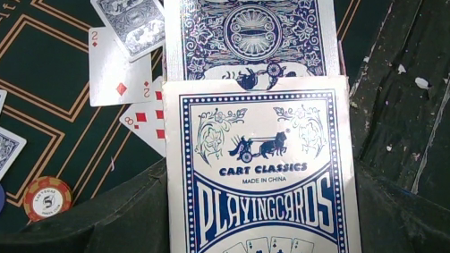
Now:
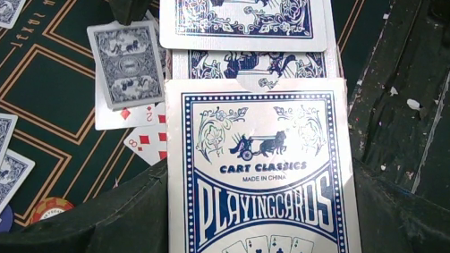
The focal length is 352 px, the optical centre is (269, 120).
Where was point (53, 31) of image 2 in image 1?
[42, 1]
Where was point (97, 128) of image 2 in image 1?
[91, 104]
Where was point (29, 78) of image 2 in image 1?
[17, 51]
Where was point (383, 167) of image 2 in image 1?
[389, 148]
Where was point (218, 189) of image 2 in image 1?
moved
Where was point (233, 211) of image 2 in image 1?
moved
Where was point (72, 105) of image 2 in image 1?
[65, 80]
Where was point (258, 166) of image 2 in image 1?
moved
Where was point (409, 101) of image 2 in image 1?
[417, 80]
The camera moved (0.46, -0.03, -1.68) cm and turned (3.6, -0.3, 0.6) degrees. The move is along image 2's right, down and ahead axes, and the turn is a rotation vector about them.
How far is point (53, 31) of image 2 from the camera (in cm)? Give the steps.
In image 1: (42, 1)
Lens distortion: small
With the camera's turn undone = (42, 1) rotated by (-3.6, 0.3, -0.6) degrees = (48, 28)
Disparity in x = 48 − 53 = -5 px, too small to triangulate
Estimated depth ≈ 39.9 cm
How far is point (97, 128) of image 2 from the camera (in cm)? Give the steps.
In image 1: (91, 104)
Lens distortion: small
With the camera's turn undone = (91, 104) rotated by (-3.6, 0.3, -0.6) degrees = (93, 128)
Disparity in x = 93 − 97 = -4 px, too small to triangulate
Estimated depth ≈ 37.5 cm
